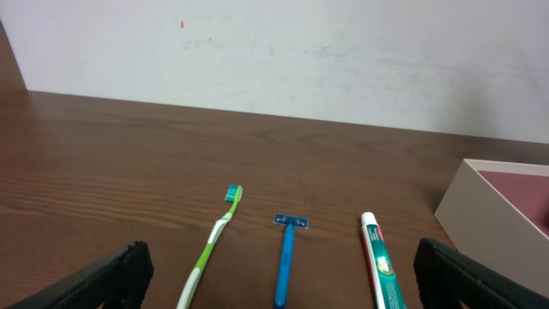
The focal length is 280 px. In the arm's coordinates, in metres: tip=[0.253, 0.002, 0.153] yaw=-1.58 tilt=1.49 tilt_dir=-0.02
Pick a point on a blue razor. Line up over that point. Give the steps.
Blue razor: pixel (292, 221)
Spot straight below the gripper: below the picture
Error right in the picture ~ 0.037 m
Error up in the picture ~ 0.180 m
Picture right, in the arm's axes = (cos(yaw), sin(yaw)) = (cos(-1.58), sin(-1.58)) = (-0.009, -1.000)
Picture up, in the arm's axes = (-sin(yaw), cos(yaw)) = (1.000, -0.009)
Move = error right * picture right + error up * picture up = 0.037 * (-0.009, -1.000) + 0.180 * (1.000, -0.009) = (0.180, -0.039) m
Goal = tip + move = (0.253, 0.002) + (0.180, -0.039) = (0.433, -0.037) m
Distance to move = sqrt(0.180**2 + (-0.039)**2) = 0.184 m
Lined up to begin with (within 0.02 m)? 0.184 >= 0.02, so no
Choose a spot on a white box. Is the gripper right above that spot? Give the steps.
White box: pixel (492, 227)
Spot straight below the gripper: below the picture
Error right in the picture ~ 0.232 m
Error up in the picture ~ 0.139 m
Picture right, in the arm's axes = (cos(yaw), sin(yaw)) = (cos(-1.58), sin(-1.58)) = (-0.009, -1.000)
Picture up, in the arm's axes = (-sin(yaw), cos(yaw)) = (1.000, -0.009)
Move = error right * picture right + error up * picture up = 0.232 * (-0.009, -1.000) + 0.139 * (1.000, -0.009) = (0.137, -0.233) m
Goal = tip + move = (0.253, 0.002) + (0.137, -0.233) = (0.390, -0.231) m
Distance to move = sqrt(0.137**2 + (-0.233)**2) = 0.270 m
Lined up (within 0.02 m)? 0.270 >= 0.02, so no
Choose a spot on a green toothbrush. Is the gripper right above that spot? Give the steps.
Green toothbrush: pixel (233, 196)
Spot straight below the gripper: below the picture
Error right in the picture ~ -0.038 m
Error up in the picture ~ 0.216 m
Picture right, in the arm's axes = (cos(yaw), sin(yaw)) = (cos(-1.58), sin(-1.58)) = (-0.009, -1.000)
Picture up, in the arm's axes = (-sin(yaw), cos(yaw)) = (1.000, -0.009)
Move = error right * picture right + error up * picture up = -0.038 * (-0.009, -1.000) + 0.216 * (1.000, -0.009) = (0.216, 0.036) m
Goal = tip + move = (0.253, 0.002) + (0.216, 0.036) = (0.469, 0.038) m
Distance to move = sqrt(0.216**2 + 0.036**2) = 0.219 m
Lined up (within 0.02 m)? 0.219 >= 0.02, so no
